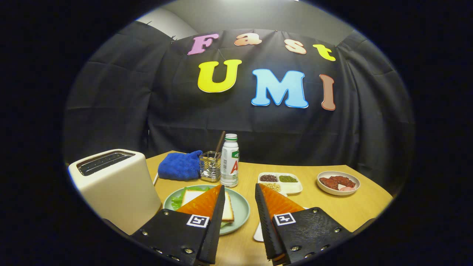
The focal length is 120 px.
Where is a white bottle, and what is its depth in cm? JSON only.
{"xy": [230, 160], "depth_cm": 37.0}
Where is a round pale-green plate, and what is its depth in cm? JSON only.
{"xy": [242, 210], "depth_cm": 24.5}
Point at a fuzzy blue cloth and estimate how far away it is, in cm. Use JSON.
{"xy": [180, 165], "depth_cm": 40.2}
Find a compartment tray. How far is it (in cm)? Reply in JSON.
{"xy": [293, 188], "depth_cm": 35.5}
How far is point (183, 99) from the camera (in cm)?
78.0
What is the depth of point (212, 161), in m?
0.40
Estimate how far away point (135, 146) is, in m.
0.72
